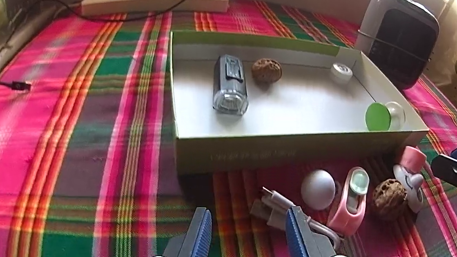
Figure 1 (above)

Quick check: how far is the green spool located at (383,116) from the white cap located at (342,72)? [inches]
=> 3.1
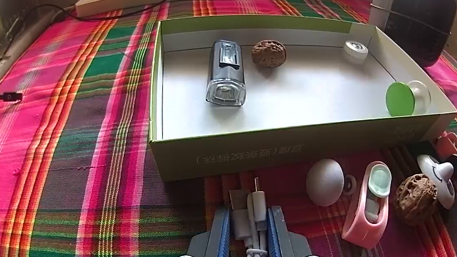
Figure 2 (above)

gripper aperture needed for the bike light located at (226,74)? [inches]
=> 1.0
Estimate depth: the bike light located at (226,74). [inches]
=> 6.7
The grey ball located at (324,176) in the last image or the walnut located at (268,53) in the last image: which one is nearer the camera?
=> grey ball
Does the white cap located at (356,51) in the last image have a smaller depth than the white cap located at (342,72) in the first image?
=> yes
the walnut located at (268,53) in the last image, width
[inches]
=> 1.2
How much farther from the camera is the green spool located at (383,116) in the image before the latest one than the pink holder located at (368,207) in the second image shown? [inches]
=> 3.9
